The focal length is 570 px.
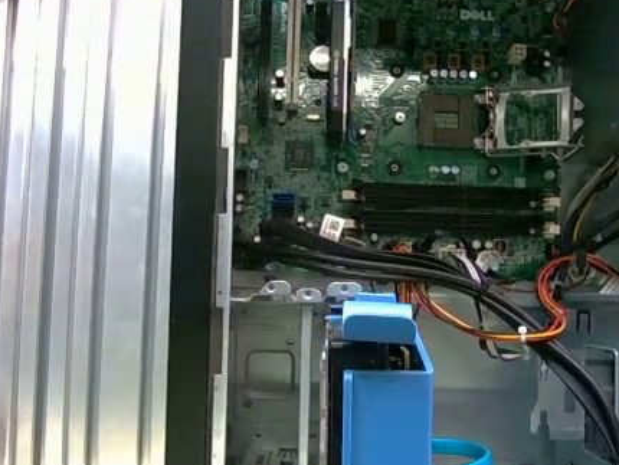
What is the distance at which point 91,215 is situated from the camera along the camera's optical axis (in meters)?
0.444

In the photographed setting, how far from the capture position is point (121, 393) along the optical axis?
427 mm

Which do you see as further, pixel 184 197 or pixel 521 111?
pixel 521 111

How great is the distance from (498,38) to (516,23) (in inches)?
0.71

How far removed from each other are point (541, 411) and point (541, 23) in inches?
11.45

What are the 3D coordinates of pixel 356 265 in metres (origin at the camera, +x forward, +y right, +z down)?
(0.349, 0.029, 0.021)

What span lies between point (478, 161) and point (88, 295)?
313mm

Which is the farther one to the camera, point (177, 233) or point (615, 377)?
point (615, 377)

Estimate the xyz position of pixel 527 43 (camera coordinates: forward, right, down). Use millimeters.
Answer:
(440, 168, -145)

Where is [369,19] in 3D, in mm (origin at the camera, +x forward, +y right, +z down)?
(445, 46, -162)

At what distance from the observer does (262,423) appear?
42.1 cm

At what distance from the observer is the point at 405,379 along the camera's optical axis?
124 mm

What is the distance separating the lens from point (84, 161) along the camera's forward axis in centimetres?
44.9

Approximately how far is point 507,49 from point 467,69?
0.117 ft

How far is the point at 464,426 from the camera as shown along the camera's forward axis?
1.394 feet

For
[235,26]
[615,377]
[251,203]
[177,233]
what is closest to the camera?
[177,233]

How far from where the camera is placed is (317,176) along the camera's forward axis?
16.88 inches

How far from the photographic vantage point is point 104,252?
0.440 meters

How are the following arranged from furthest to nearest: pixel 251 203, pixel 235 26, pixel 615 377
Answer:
pixel 251 203
pixel 615 377
pixel 235 26

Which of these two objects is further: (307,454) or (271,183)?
(271,183)

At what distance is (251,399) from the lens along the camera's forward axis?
423mm

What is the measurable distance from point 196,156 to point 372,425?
18.0 centimetres

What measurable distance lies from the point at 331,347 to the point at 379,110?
323mm
